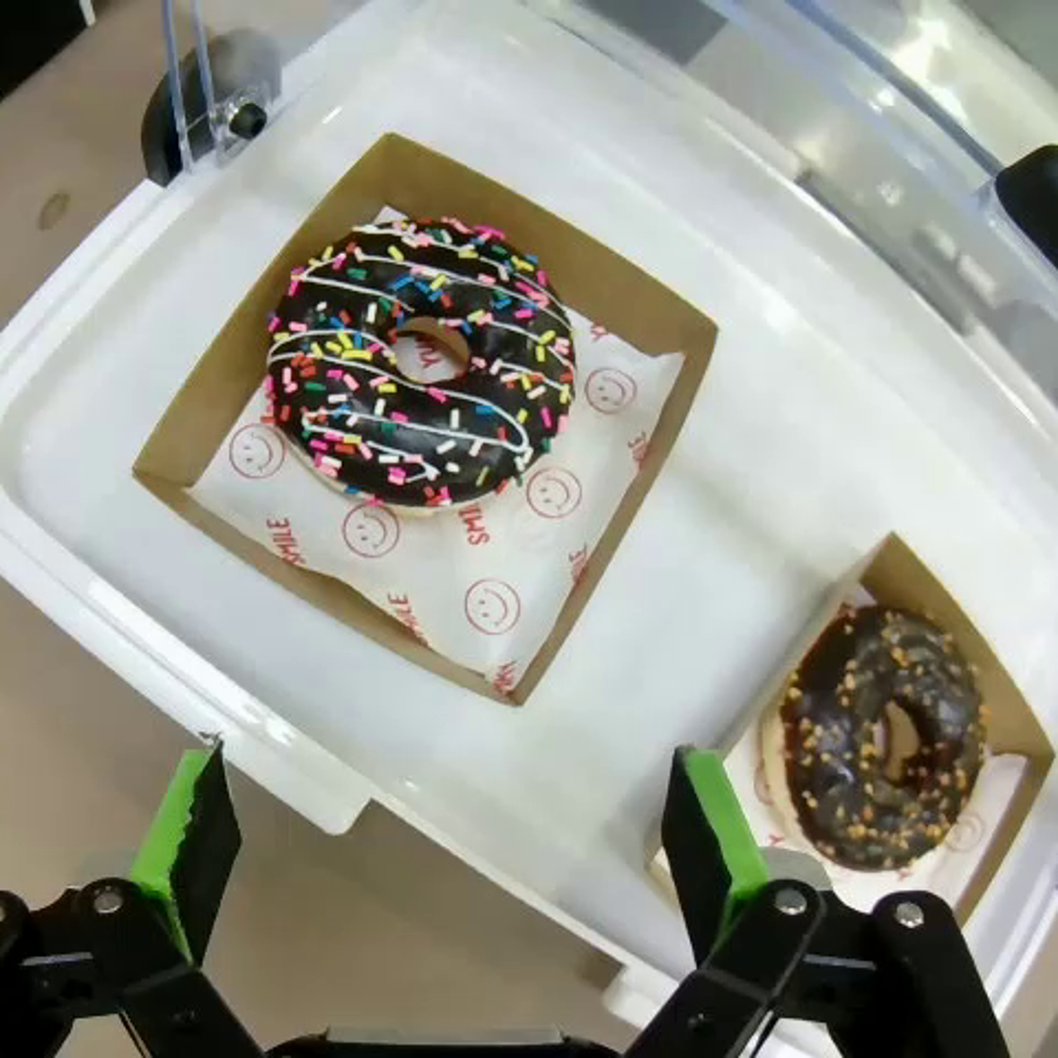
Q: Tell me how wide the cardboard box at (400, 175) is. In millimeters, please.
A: 133 millimeters
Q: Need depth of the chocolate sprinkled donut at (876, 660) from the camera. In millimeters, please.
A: 233 millimeters
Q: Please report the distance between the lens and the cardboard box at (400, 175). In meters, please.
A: 0.247 meters
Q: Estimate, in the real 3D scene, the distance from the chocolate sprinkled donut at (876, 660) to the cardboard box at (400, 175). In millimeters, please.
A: 225 millimeters
